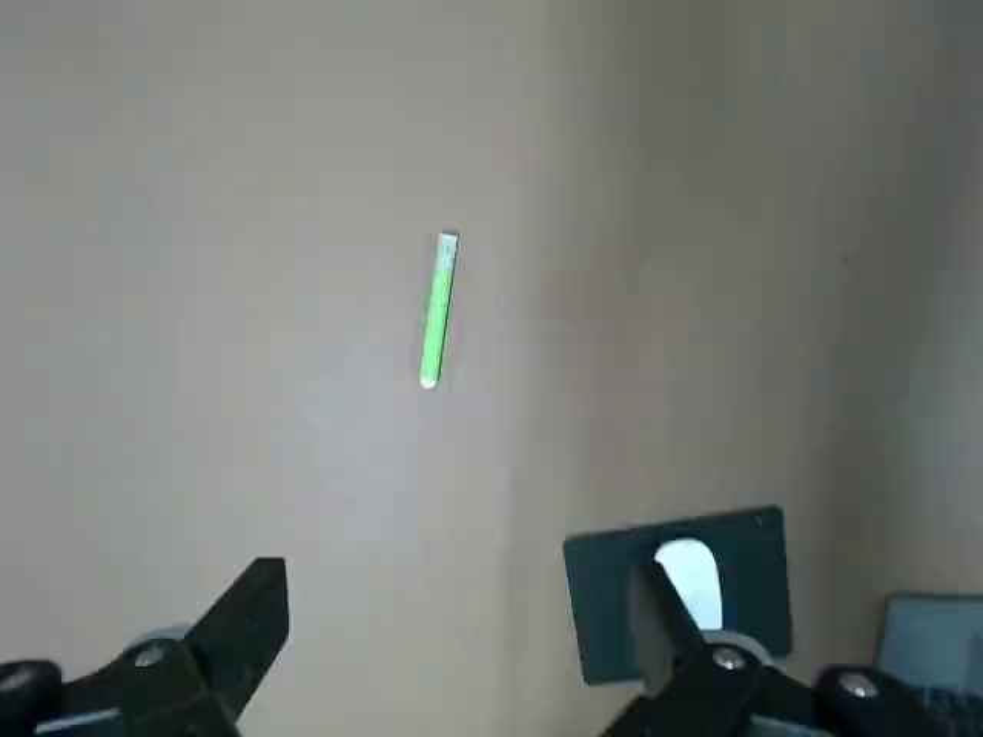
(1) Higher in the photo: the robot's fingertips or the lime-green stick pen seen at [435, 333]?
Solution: The lime-green stick pen seen at [435, 333] is higher in the photo.
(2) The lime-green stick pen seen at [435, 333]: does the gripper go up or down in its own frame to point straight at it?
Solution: It's up.
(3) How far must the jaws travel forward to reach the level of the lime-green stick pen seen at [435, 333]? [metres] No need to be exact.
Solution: 0.37 metres from the fingertips.
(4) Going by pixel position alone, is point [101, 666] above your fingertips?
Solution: No.
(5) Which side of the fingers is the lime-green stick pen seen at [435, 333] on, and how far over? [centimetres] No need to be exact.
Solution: Roughly 5 centimetres to the left.
